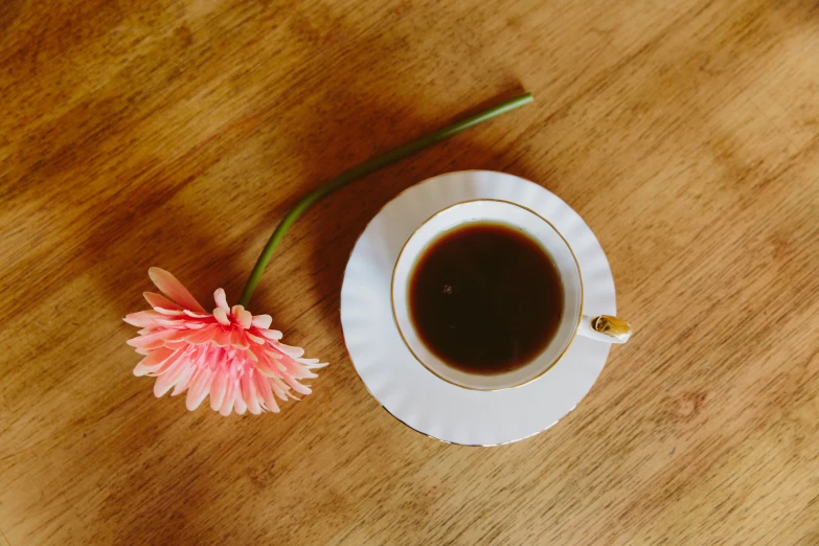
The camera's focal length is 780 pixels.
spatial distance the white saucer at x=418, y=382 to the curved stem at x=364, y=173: 112 millimeters
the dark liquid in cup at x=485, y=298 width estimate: 77 millimeters
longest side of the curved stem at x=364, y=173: 185 millimeters
